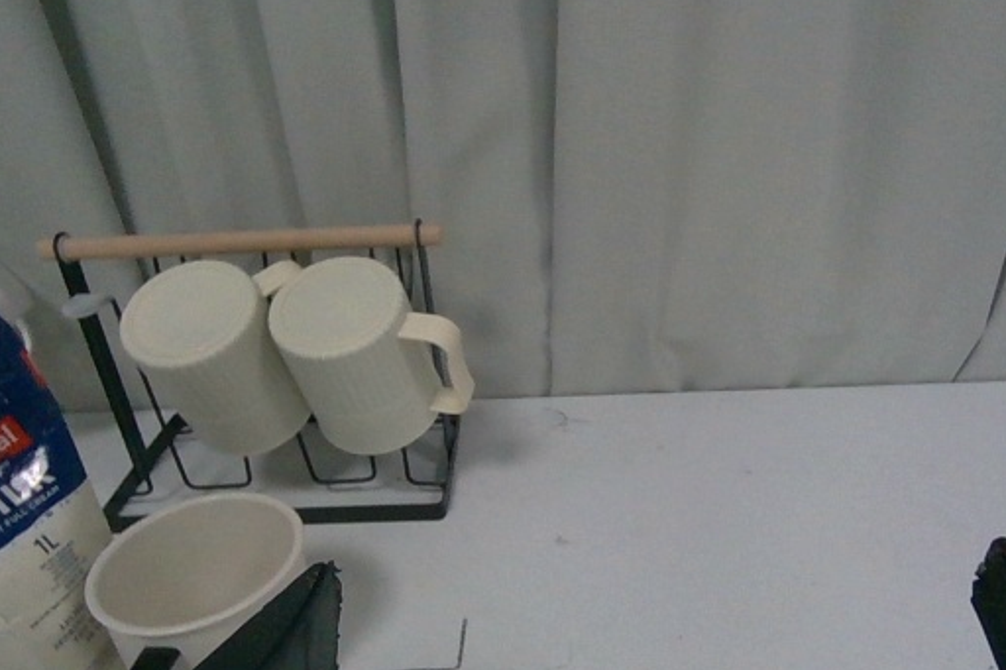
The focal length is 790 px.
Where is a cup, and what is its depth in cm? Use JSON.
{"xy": [199, 570], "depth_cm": 40.4}
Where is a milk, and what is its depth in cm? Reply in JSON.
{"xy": [2, 541], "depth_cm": 32.0}
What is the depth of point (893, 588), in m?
0.454
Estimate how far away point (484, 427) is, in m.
0.604
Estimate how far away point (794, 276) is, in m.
0.575
